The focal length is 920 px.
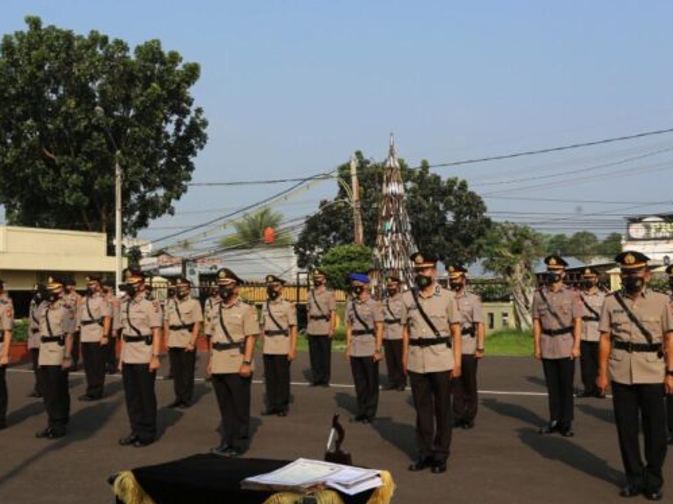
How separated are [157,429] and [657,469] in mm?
5712

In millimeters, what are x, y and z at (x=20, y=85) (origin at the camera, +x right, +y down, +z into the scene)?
(-10154, -5359, 29137)

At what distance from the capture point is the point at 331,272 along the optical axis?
31157 mm

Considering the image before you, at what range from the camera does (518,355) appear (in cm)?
2032

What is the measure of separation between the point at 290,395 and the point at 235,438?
4713 millimetres

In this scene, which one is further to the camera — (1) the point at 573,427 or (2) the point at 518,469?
(1) the point at 573,427

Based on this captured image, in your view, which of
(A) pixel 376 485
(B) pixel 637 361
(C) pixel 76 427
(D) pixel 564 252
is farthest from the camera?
(D) pixel 564 252

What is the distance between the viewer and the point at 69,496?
7.33 meters

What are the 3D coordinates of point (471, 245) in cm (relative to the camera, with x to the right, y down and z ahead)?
(696, -32, 4781)

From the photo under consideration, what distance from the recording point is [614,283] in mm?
35938

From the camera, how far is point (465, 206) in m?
47.7

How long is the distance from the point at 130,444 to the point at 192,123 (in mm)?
23961

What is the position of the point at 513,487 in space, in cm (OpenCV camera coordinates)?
(142, 189, 750)

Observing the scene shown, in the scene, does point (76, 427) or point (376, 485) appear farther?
point (76, 427)

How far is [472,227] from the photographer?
1883 inches

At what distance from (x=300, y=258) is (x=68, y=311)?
1608 inches

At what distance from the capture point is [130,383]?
9.84 metres

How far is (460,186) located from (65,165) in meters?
23.5

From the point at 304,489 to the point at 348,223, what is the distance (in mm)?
45171

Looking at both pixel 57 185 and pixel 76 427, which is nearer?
pixel 76 427

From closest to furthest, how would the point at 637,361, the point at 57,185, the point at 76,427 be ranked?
1. the point at 637,361
2. the point at 76,427
3. the point at 57,185

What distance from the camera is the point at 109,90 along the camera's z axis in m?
30.1

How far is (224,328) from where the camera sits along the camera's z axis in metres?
9.24
